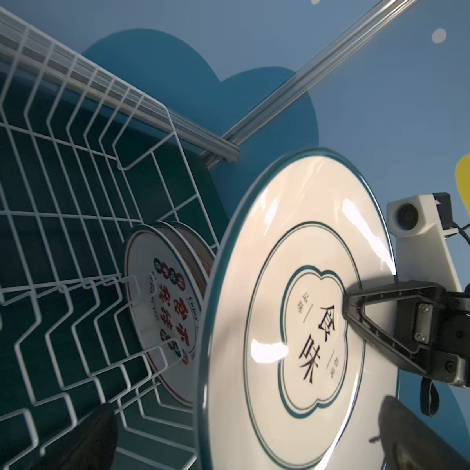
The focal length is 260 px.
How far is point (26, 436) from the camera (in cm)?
23.5
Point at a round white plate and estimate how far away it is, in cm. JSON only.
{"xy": [166, 312], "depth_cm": 31.9}
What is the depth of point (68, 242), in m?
0.323
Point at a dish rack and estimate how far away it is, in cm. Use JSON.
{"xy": [9, 288], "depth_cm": 26.2}
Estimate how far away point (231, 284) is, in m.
0.092
